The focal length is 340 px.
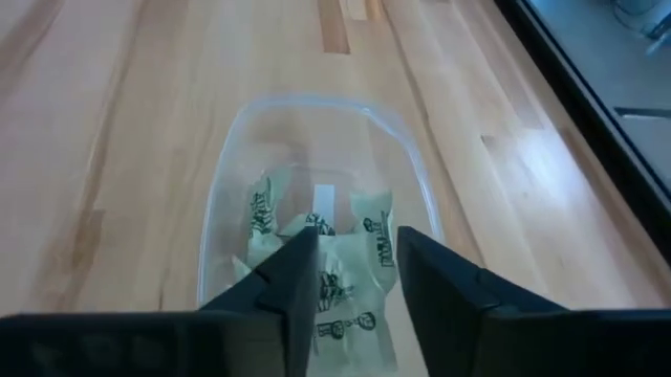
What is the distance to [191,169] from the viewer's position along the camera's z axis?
19.6 centimetres

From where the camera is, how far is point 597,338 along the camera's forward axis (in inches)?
1.45

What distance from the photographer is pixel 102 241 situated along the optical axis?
0.543 ft

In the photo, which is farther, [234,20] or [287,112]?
[234,20]

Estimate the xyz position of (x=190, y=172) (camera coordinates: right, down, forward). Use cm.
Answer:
(-8.1, -0.9, 19.5)

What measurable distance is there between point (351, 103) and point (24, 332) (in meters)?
0.232

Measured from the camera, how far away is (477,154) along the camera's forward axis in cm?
24.4

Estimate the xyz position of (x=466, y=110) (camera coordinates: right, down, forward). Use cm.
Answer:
(10.5, -6.0, 26.8)

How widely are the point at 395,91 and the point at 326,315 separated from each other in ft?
0.632

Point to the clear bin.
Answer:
(225,169)

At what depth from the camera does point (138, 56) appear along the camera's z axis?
23.8cm

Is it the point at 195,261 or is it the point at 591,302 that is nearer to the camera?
the point at 195,261

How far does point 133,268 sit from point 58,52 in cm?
16.9

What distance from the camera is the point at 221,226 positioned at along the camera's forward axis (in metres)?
0.181

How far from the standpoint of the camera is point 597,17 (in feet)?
7.925

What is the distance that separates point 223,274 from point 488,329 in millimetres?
137

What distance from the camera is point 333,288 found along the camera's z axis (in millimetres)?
127

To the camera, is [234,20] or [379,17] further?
[379,17]
